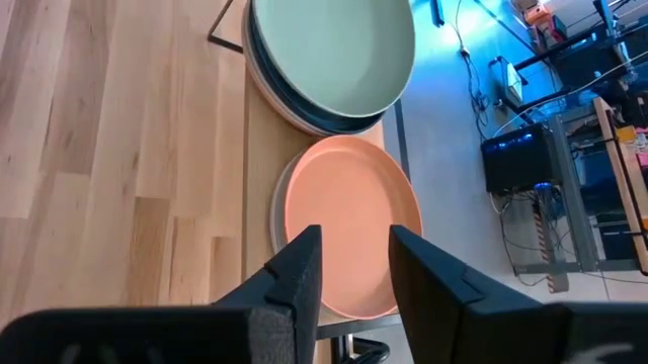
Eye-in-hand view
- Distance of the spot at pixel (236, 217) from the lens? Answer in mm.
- 449 mm.
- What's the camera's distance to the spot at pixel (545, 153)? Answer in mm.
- 2367 mm.
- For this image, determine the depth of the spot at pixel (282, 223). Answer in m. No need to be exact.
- Approximately 0.28 m.
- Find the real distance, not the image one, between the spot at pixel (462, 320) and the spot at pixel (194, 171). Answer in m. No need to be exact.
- roughly 0.42 m
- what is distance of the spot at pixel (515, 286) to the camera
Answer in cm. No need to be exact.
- 247 cm, roughly.
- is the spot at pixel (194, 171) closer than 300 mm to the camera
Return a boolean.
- false
